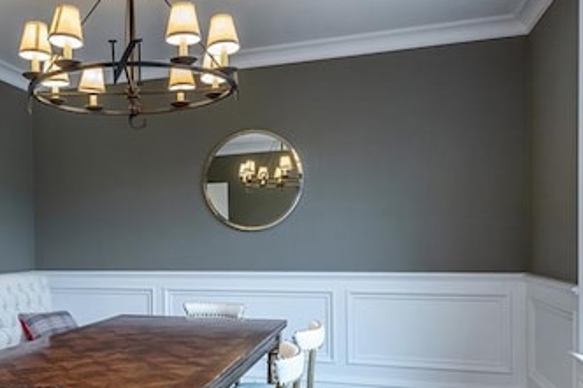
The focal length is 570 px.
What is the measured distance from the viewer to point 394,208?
4.54 meters

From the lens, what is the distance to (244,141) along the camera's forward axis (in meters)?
4.74

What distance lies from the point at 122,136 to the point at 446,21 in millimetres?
2696

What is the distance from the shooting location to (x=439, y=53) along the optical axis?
4.56m

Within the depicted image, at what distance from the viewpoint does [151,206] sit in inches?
192

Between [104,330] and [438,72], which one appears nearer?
[104,330]

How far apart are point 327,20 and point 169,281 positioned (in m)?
2.39

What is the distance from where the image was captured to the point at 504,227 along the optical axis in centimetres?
440

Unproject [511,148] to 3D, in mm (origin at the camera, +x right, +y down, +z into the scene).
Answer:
(1507, -300, 4439)

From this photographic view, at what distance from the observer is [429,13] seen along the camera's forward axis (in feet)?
13.8

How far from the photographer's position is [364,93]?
464cm

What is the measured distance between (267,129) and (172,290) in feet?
5.14

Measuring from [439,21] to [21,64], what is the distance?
10.8 ft

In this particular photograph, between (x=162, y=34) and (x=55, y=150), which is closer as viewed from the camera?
(x=162, y=34)

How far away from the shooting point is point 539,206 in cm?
410

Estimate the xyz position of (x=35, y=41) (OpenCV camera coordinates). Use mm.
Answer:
(-1118, -672, 2401)

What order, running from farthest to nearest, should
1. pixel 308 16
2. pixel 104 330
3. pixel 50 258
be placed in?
pixel 50 258, pixel 308 16, pixel 104 330

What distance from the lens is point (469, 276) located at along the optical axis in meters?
4.38

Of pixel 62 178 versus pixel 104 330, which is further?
pixel 62 178

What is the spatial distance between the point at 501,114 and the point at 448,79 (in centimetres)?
44

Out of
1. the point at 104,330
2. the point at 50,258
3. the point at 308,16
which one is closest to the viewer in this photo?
the point at 104,330

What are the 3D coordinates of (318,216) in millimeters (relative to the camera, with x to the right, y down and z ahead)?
(190, 190, 4615)

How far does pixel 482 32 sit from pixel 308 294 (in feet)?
7.37
